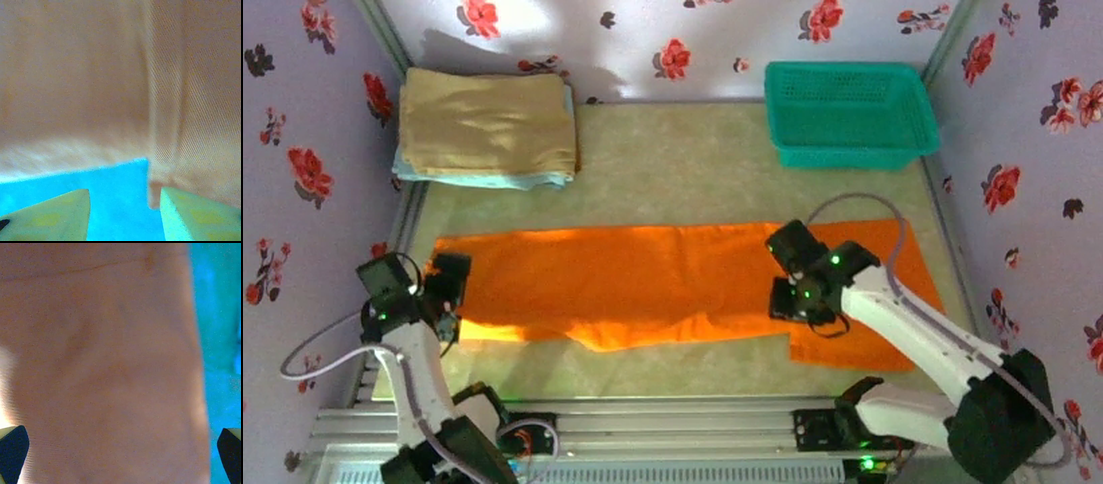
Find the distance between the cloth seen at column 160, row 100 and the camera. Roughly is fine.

15 cm

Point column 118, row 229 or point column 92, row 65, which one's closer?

point column 92, row 65

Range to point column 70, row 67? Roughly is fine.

16 cm

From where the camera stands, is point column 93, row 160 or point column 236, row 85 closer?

point column 236, row 85

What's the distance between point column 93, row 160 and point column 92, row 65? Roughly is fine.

8 cm

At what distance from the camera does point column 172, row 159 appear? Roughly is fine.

16 cm

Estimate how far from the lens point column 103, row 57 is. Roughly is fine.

16 cm

